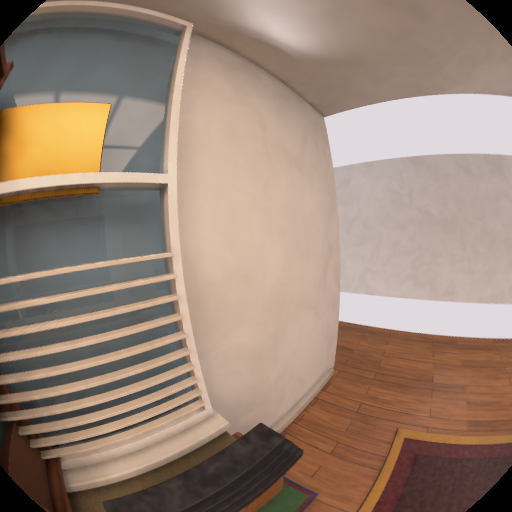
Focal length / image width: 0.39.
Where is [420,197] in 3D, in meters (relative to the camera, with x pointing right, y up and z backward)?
(3.521, 1.252, -3.117)

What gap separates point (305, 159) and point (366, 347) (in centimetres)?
246.3

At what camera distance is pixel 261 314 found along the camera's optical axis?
1.053 meters

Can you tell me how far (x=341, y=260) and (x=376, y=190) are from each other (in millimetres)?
1938

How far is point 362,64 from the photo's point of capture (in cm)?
82.1

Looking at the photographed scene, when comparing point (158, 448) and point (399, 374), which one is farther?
point (399, 374)

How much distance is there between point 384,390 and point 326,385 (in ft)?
2.100

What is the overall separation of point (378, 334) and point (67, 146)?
3.573m

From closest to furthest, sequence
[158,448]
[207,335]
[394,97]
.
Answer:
1. [158,448]
2. [207,335]
3. [394,97]

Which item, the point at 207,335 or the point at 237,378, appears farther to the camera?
the point at 237,378

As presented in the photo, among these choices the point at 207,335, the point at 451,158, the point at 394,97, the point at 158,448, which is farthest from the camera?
the point at 451,158

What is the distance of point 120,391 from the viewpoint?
15.20 inches

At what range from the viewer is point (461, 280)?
2597 mm

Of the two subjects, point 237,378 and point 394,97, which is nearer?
point 237,378

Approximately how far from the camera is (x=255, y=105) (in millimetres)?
974

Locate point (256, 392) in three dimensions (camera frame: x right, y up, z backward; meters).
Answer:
(0.003, -0.853, -1.045)

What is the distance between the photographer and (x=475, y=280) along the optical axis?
233.2 cm

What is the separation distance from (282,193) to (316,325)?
109.4 centimetres

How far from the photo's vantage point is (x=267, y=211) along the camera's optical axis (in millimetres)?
1066

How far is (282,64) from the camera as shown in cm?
95.4

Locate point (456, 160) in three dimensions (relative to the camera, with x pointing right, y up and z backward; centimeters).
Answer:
(421.8, 200.9, -229.6)

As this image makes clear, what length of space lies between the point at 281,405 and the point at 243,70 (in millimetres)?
2419

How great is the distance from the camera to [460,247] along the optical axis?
8.469 ft
